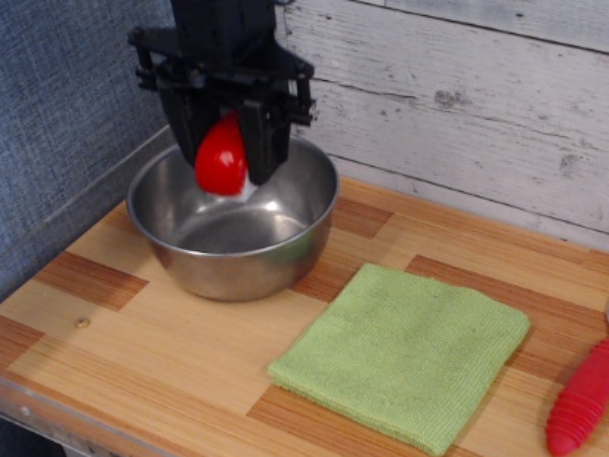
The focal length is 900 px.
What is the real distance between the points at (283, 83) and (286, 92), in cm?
0.6
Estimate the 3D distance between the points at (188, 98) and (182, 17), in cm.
4.6
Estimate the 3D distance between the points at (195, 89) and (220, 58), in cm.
3.5
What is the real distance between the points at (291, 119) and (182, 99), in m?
0.06
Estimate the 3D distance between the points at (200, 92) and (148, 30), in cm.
4.1
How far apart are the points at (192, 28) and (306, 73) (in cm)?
5.6
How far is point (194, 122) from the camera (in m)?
0.47
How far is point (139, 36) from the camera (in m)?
0.45
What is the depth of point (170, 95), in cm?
44.9
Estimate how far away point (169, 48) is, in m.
0.44
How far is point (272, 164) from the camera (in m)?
0.47
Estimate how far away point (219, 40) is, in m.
0.42
